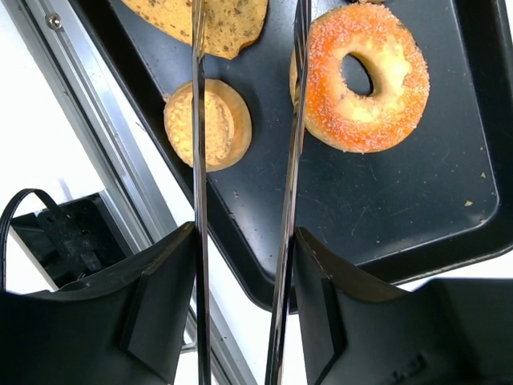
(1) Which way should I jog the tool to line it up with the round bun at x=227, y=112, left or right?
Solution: That's left.
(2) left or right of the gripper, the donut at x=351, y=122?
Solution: Right, I think.
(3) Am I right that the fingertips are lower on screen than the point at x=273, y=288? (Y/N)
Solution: N.
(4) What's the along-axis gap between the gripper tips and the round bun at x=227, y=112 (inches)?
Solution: 4 inches more.
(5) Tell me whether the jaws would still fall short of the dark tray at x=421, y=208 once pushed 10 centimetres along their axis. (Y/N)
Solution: N
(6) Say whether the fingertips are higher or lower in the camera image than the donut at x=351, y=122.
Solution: In the camera image, the fingertips appear lower than the donut at x=351, y=122.
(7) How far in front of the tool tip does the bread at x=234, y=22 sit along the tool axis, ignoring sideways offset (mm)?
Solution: Something like 126 millimetres.
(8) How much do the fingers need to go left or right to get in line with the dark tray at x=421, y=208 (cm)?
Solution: Around 14 centimetres to the right.
